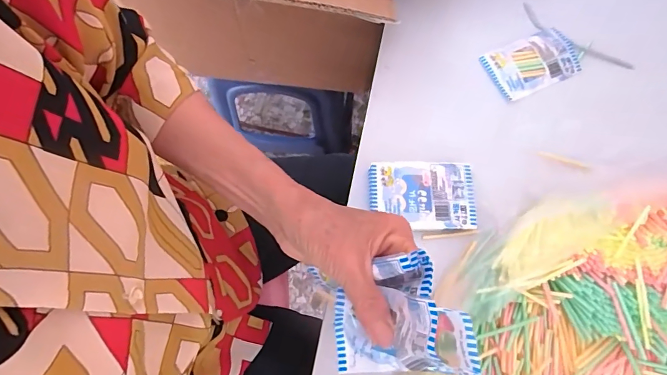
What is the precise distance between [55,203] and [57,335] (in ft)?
0.222

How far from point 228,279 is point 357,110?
84.9 centimetres

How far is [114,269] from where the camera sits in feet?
0.769

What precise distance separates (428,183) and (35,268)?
12.88 inches

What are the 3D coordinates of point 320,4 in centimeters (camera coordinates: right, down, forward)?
(-1.3, -17.7, 38.8)

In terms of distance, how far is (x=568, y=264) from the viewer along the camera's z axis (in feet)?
1.201

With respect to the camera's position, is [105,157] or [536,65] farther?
[536,65]

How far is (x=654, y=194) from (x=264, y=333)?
0.443 metres

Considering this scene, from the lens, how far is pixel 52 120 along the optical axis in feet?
0.687

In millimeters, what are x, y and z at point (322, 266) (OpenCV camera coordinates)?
(-7, 53, 271)

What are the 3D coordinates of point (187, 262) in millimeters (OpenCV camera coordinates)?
(-111, 57, 304)

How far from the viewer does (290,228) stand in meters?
0.284

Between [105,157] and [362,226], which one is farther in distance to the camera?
[362,226]

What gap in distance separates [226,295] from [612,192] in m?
0.406

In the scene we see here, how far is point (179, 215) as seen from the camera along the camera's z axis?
12.41 inches

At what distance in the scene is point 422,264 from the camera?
26.0 centimetres

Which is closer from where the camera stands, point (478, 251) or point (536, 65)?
point (478, 251)

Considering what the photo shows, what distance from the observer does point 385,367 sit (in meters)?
0.262

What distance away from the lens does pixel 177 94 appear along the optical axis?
0.328 metres

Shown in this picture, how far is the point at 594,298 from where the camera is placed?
359mm

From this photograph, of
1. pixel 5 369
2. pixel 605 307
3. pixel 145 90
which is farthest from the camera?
pixel 605 307

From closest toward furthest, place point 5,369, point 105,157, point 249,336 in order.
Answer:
point 5,369 < point 105,157 < point 249,336

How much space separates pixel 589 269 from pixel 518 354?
101mm
